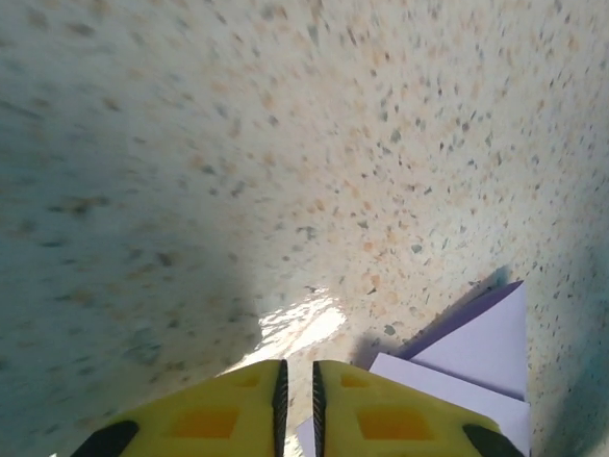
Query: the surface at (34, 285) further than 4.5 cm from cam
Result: Yes.
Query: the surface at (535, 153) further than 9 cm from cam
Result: Yes.
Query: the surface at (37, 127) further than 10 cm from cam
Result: No.
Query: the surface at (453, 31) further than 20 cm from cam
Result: No.
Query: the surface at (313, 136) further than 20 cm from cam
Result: No.
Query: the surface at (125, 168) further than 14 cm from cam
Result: No.
